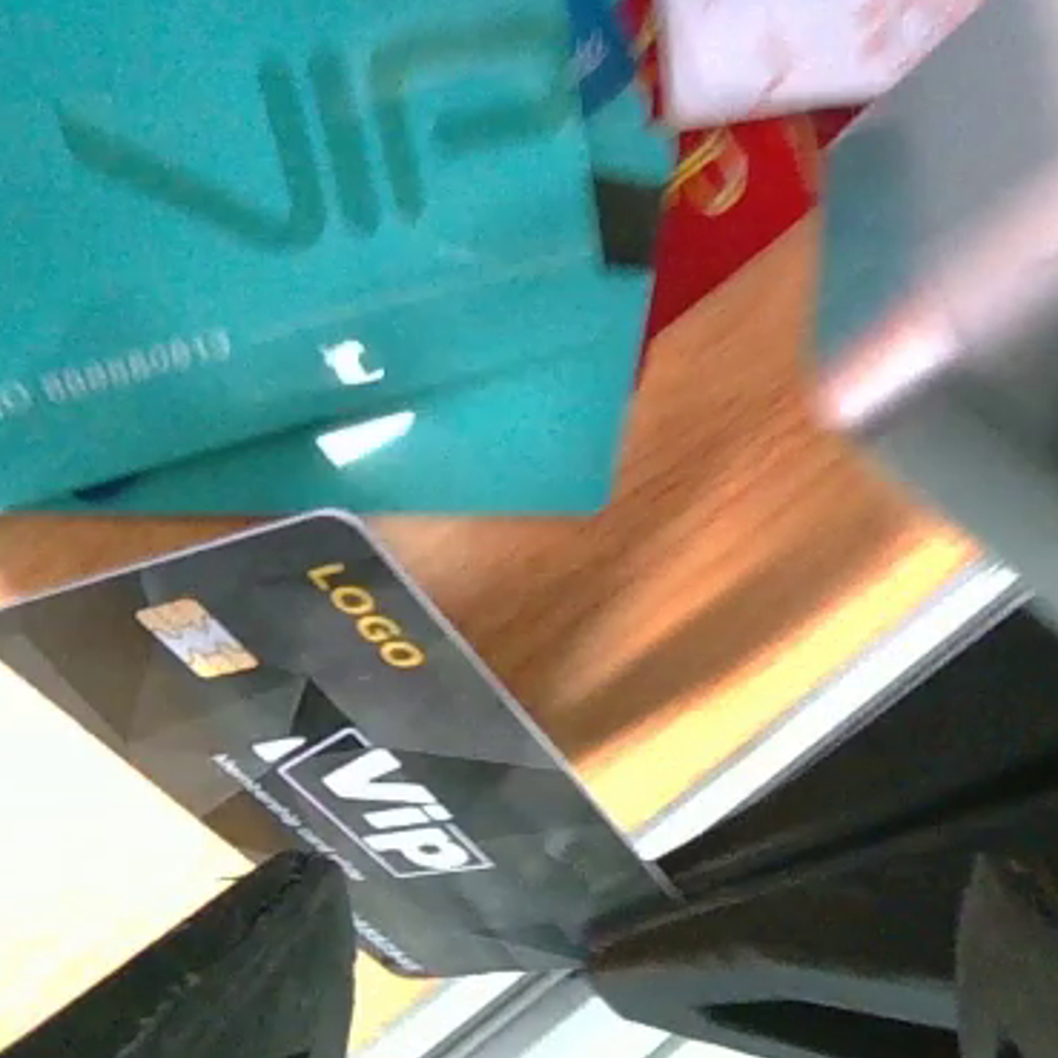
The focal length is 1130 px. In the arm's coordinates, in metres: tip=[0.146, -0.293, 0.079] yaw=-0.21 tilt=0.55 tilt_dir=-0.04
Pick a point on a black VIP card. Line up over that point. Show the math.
Black VIP card: pixel (313, 758)
Going straight down, the gripper lands at: (481, 715)
Offset right in the picture ≈ -0.017 m
Offset up in the picture ≈ -0.009 m
Picture right, in the arm's axes = (cos(yaw), sin(yaw)) = (cos(-0.21), sin(-0.21)) = (0.978, -0.208)
Picture up, in the arm's axes = (-sin(yaw), cos(yaw)) = (0.208, 0.978)
Move = offset right × picture right + offset up × picture up = -0.017 × (0.978, -0.208) + (-0.009) × (0.208, 0.978) = (-0.018, -0.005) m
Goal = tip + move = (0.146, -0.293) + (-0.018, -0.005) = (0.128, -0.298) m
Distance to move = √((-0.018)² + (-0.005)²) = 0.019 m
Lined up before the move (within 0.02 m)? 0.019 < 0.02, so yes
